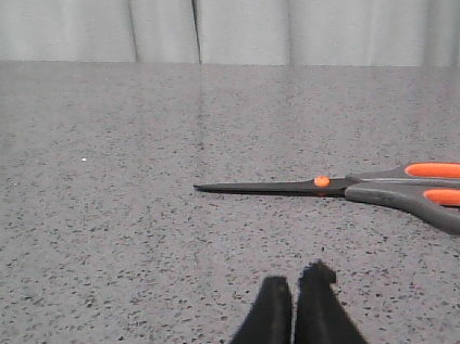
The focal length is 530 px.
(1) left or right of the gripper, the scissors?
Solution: right
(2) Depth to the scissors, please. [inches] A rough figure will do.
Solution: 13 inches
